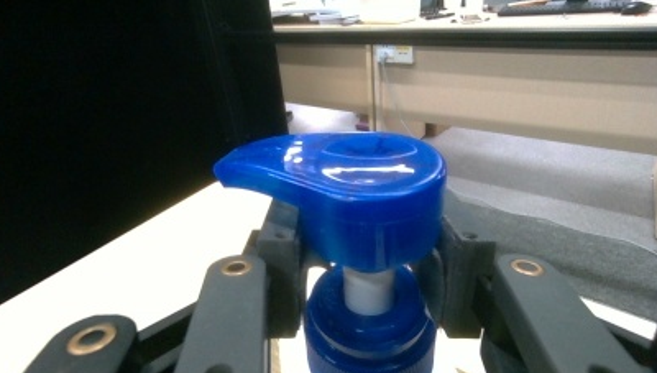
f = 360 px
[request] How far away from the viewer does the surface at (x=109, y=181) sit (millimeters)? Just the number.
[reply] 1237
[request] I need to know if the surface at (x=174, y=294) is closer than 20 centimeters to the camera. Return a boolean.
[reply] false
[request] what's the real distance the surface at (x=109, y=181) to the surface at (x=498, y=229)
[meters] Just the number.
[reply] 1.456
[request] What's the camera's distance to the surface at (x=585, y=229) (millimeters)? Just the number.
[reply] 1348
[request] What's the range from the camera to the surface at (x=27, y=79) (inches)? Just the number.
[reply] 39.1
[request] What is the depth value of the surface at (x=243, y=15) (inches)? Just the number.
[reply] 49.2
